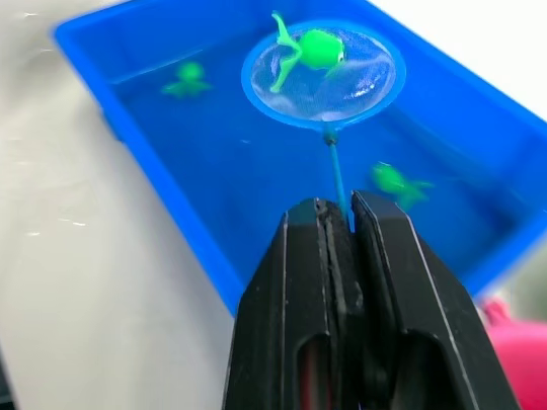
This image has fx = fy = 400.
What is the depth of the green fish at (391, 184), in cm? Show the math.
Real size ≈ 3.8 cm
Endpoints: (372, 176), (424, 200)
Size in pixels = √((424 − 372)² + (200 − 176)²) = 57 px
Depth = focal length × real size / size in pixels = 400 × 3.8 / 57 = 26.7 cm
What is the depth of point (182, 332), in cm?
22.4
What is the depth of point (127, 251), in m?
0.254
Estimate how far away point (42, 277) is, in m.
0.243
